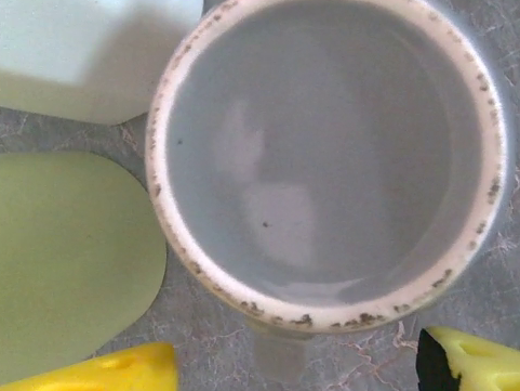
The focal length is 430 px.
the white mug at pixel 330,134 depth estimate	6.6 cm
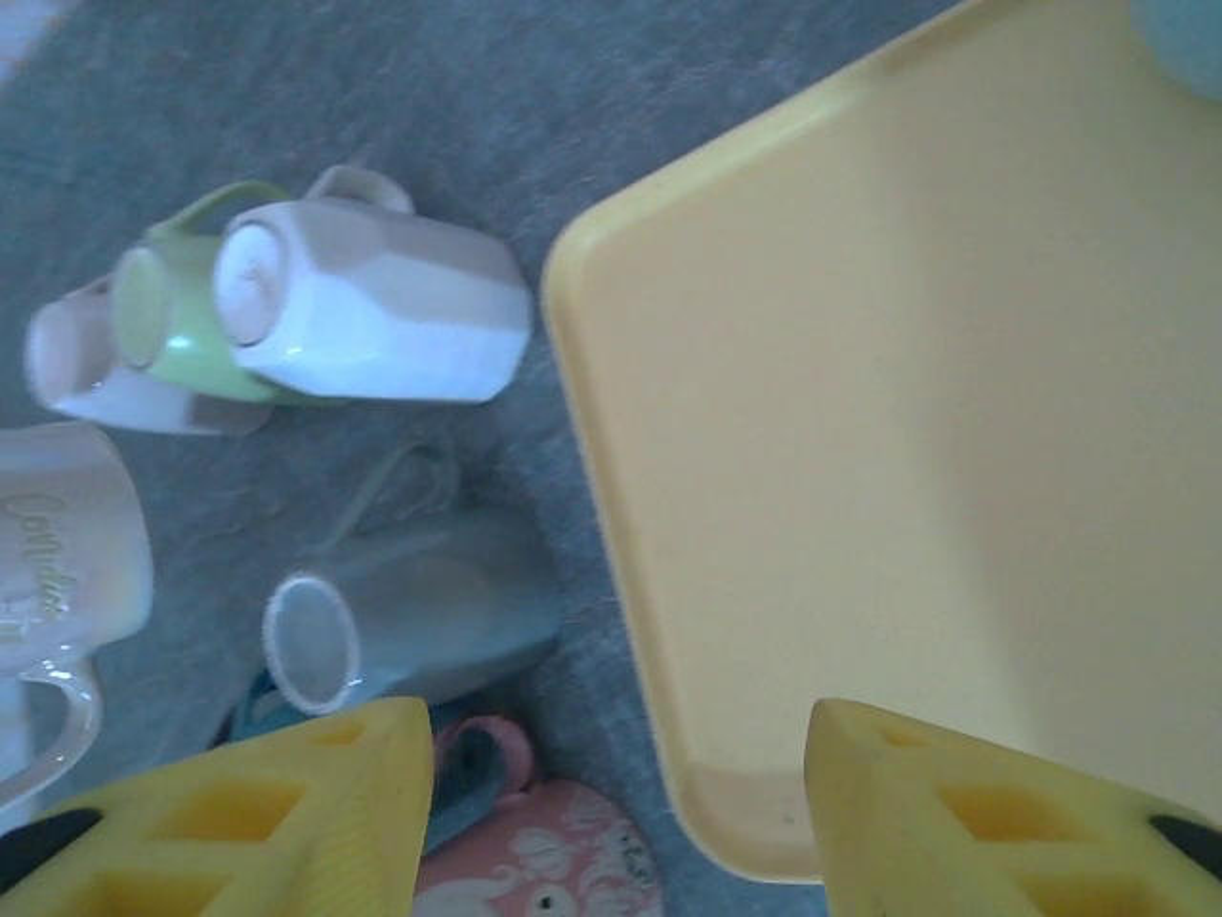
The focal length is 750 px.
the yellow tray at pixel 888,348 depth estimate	25.7 cm
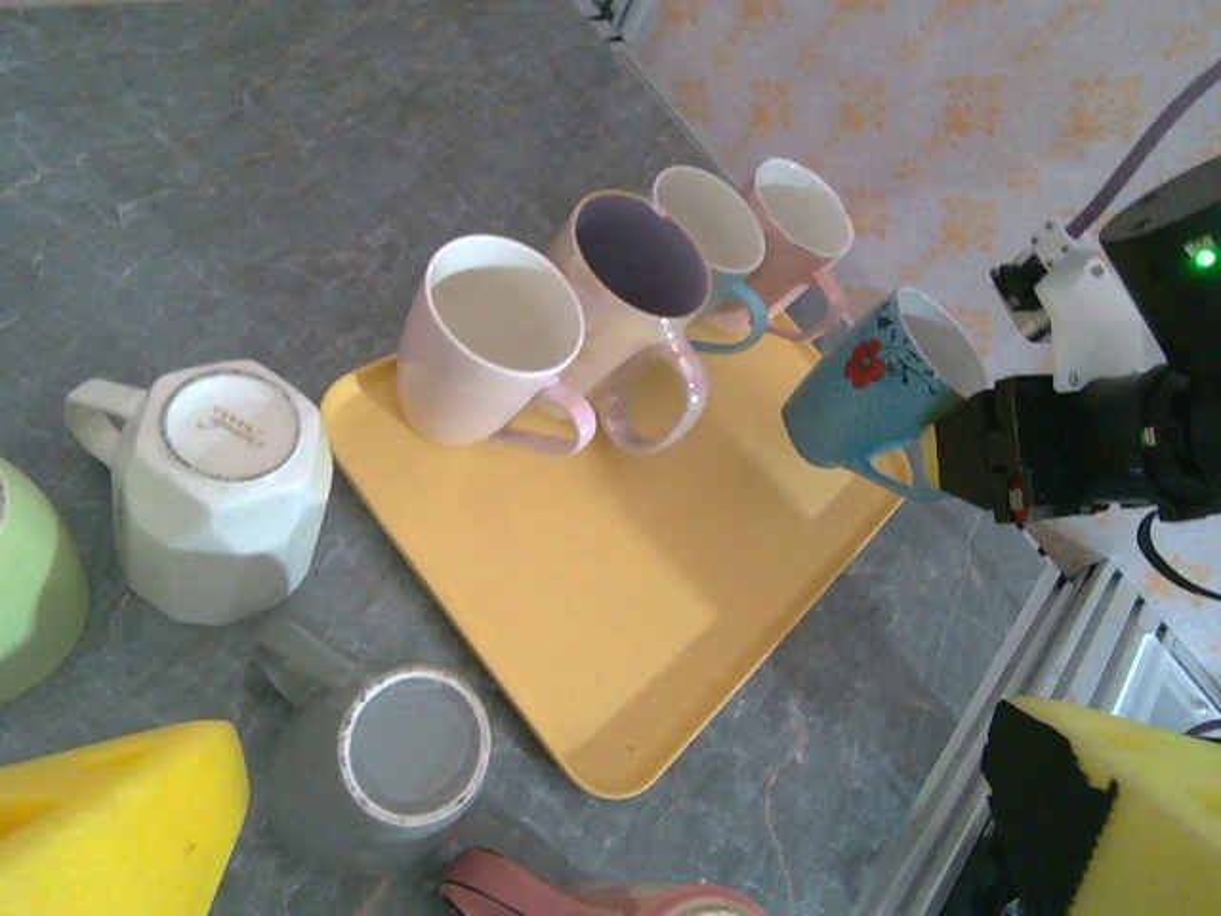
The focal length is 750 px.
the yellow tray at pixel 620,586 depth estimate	43.7 cm
